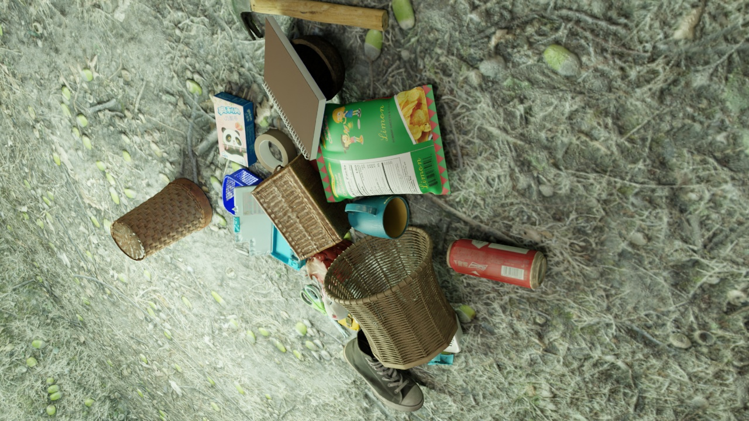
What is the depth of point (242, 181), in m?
1.248
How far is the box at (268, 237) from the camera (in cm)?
126.3
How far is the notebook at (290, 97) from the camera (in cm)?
98.0
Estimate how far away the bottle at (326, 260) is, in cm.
118.8
